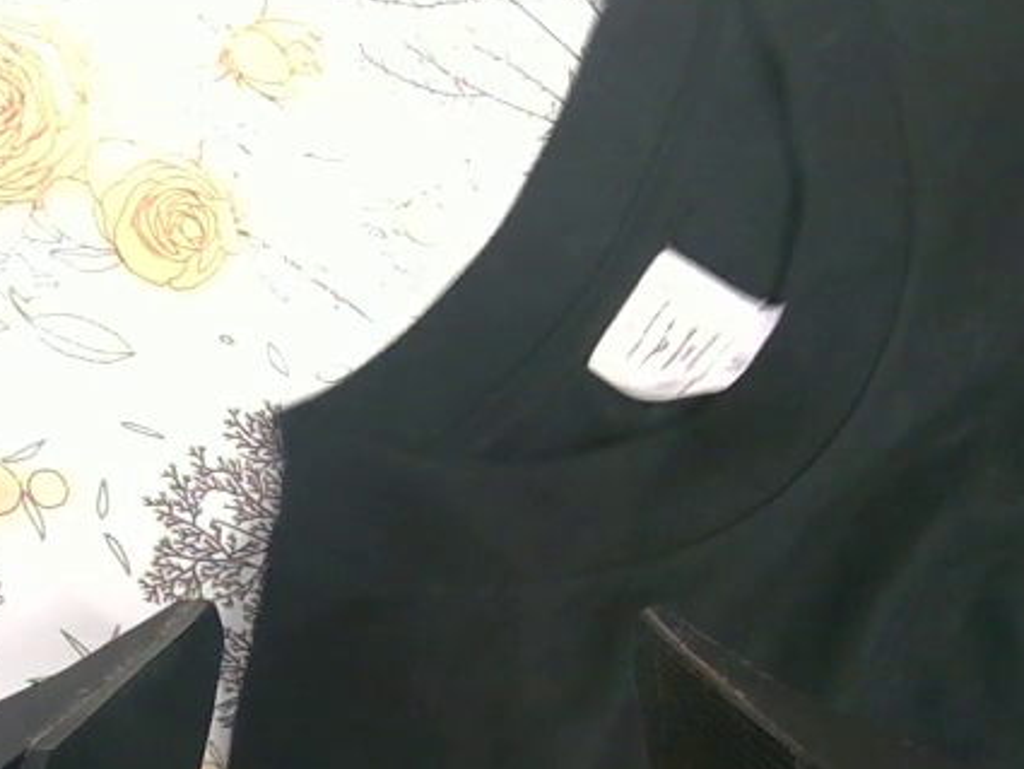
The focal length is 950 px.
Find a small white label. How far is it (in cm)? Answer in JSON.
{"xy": [690, 331], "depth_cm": 21.0}
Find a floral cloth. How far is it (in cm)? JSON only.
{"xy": [42, 206], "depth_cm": 19.0}
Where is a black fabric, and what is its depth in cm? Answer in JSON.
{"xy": [940, 138], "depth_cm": 21.2}
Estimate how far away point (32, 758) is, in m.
0.085
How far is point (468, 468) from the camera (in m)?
0.208
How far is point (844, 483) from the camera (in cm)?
21.9
